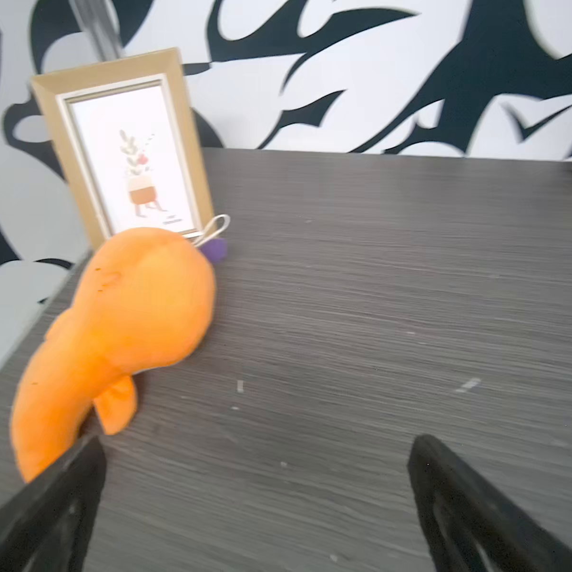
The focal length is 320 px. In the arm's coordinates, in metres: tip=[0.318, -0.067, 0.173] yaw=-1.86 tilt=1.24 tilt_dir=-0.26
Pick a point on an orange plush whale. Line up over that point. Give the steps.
Orange plush whale: at (122, 331)
Where the gripper would land: (272, 537)
Error right in the picture ~ -0.106 m
Error up in the picture ~ 0.111 m
Picture right, in the arm's axes = (cos(yaw), sin(yaw)) = (cos(-1.86), sin(-1.86)) = (-0.285, -0.958)
Picture up, in the arm's axes = (-sin(yaw), cos(yaw)) = (0.958, -0.285)
Move = error right * picture right + error up * picture up = -0.106 * (-0.285, -0.958) + 0.111 * (0.958, -0.285) = (0.137, 0.070) m
Target = tip + move = (0.318, -0.067) + (0.137, 0.070) = (0.455, 0.003) m
Distance to move = sqrt(0.137**2 + 0.070**2) = 0.154 m
Lined up before the move (within 0.02 m)? 0.154 >= 0.02, so no
